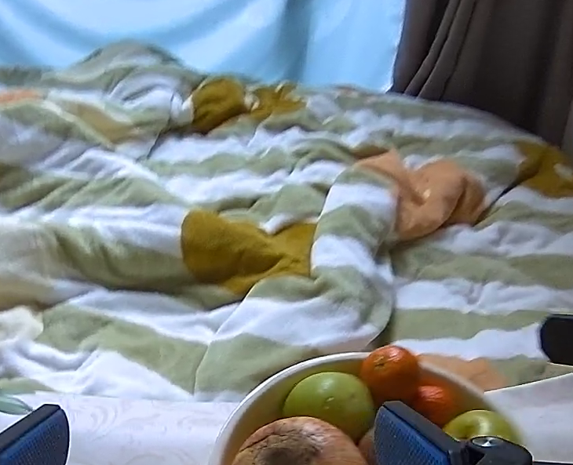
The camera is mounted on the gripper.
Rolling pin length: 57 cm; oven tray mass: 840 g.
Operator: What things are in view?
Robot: A bowl of fruit, a rumpled striped blanket, a dark curtain, a light blue curtain or cloth, and parts of a gripper are in view.
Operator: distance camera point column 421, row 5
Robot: Depth: 1.255 m.
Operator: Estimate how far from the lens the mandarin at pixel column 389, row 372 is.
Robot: The camera is 0.323 m from the mandarin at pixel column 389, row 372.
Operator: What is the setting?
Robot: It looks like a bedroom, with a bed covered by a rumpled striped blanket.
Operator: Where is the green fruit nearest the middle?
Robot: In the bowl, next to an orange fruit
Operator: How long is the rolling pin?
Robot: The rolling pin is 57 cm long.
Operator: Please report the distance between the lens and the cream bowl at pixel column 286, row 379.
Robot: Somewhere near 0.326 m.
